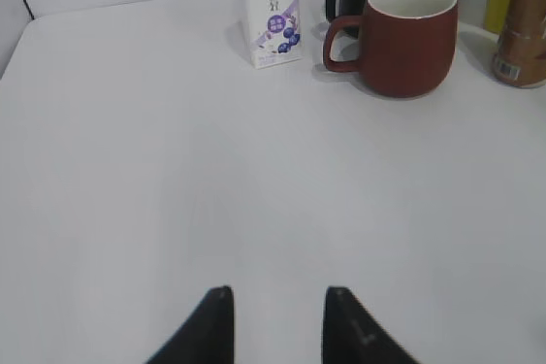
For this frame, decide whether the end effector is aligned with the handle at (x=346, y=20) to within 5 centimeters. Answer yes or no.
No.
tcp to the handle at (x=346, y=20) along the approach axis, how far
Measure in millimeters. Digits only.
366
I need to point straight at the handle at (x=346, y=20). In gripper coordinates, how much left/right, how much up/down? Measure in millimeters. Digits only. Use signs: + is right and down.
[68, -65]
